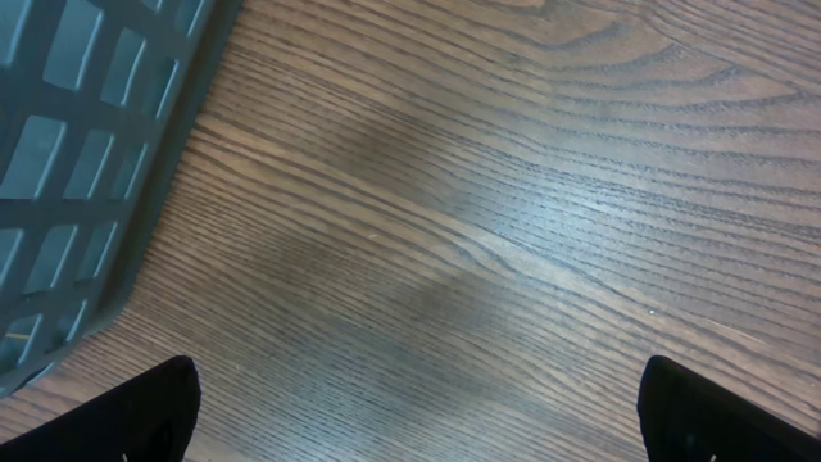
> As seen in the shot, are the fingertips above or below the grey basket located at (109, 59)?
In the shot, the fingertips are below the grey basket located at (109, 59).
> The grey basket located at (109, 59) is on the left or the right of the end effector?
From the hand's current position, the grey basket located at (109, 59) is to the left.
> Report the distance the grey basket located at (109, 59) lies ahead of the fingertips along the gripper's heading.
The fingertips would draw level with the grey basket located at (109, 59) after a forward move of 77 millimeters.
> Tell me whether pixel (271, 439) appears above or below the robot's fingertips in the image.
Pixel (271, 439) appears below the robot's fingertips in the image.
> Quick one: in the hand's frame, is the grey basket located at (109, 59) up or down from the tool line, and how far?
For the arm to point straight at the grey basket located at (109, 59), its up/down shift in the gripper's own frame is 63 millimeters up.
